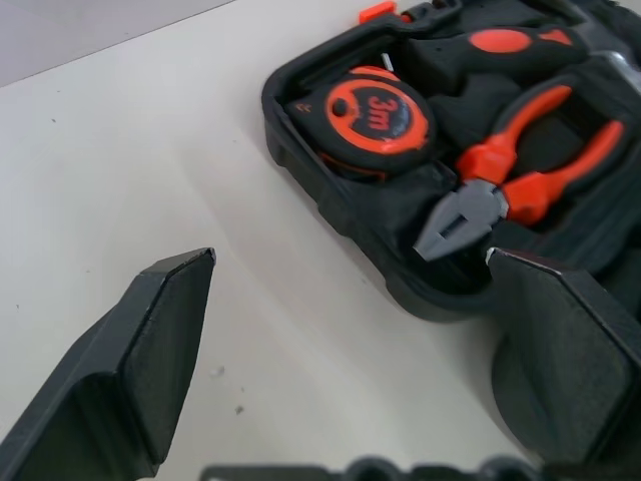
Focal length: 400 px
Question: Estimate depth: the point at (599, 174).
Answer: 18.7 centimetres

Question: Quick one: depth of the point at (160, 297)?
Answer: 7.0 centimetres

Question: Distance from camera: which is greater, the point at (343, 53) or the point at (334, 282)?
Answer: the point at (343, 53)

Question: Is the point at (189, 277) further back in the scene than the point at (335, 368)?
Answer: no

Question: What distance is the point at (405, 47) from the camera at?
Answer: 21.1 centimetres

